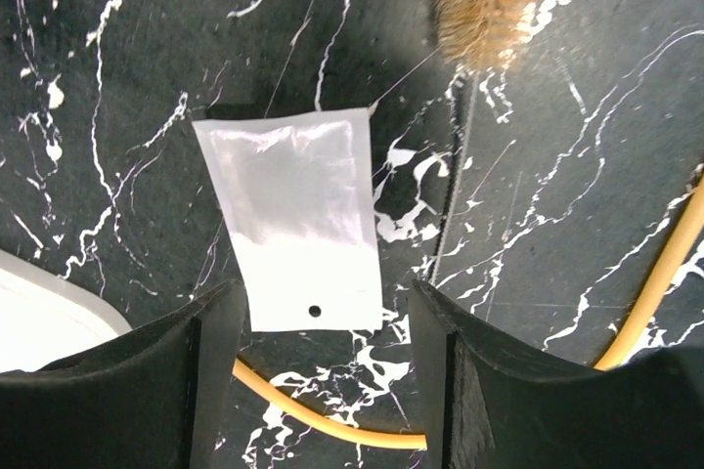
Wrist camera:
In a pixel editor, which arrow, left or right, would you hold to drag a marker placed on the white packet at x=288, y=163 over to the tan rubber tube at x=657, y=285?
A. left
B. right
Answer: B
Numbering them 1 and 2 from the right in this photo, which gets number 1, the white packet at x=288, y=163 or the tan rubber tube?
A. the white packet
B. the tan rubber tube
Answer: B
Tearing strips off a print of this image starting at its bottom, which of the white packet at x=288, y=163 or the tan rubber tube is torn away first?
A. the white packet
B. the tan rubber tube
Answer: B
